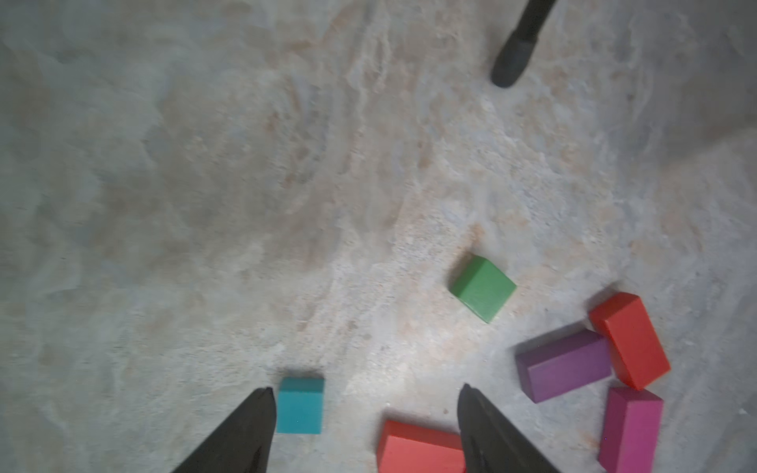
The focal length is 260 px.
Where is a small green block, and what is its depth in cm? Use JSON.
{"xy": [482, 286], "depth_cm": 16.9}
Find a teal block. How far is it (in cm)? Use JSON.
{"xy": [301, 393], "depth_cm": 16.7}
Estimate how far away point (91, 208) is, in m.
0.16
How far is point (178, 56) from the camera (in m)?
0.15
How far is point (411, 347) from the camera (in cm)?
18.5
